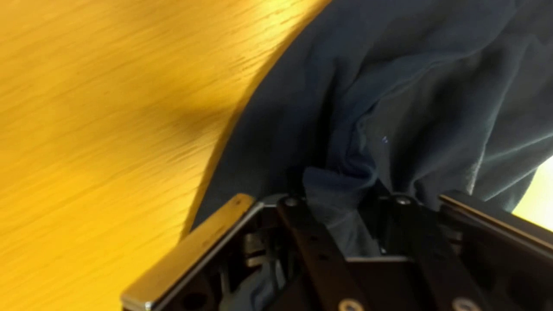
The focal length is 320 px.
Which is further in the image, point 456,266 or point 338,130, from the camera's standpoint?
point 338,130

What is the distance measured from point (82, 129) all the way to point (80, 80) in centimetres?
2.2

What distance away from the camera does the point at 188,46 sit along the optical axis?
146 mm

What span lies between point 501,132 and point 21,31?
0.262 metres

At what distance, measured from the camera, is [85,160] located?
0.152 meters

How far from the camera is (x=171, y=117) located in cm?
15.6

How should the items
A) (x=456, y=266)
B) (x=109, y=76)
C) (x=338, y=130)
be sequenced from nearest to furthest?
(x=456, y=266) < (x=109, y=76) < (x=338, y=130)

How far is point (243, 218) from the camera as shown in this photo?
0.384 ft

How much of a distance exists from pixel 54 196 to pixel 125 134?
0.046 meters

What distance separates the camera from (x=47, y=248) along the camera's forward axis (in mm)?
164

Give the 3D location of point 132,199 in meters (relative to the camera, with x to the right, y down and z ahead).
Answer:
(-0.075, 0.023, 0.166)

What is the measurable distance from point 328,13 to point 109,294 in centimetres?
19.6

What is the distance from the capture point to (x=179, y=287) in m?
0.085

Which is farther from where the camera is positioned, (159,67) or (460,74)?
(460,74)

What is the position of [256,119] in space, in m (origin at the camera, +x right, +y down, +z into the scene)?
(-0.011, -0.019, 0.165)

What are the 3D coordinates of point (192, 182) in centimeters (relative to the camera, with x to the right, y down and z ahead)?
(-4.6, 1.5, 17.3)

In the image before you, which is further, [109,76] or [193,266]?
[109,76]

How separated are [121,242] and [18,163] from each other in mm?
62

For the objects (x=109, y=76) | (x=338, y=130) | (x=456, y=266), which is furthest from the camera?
(x=338, y=130)

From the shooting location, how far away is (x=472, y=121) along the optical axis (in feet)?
0.589

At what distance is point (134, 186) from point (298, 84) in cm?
9.9

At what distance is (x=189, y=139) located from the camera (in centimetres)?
16.3

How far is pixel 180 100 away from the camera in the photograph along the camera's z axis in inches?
6.07
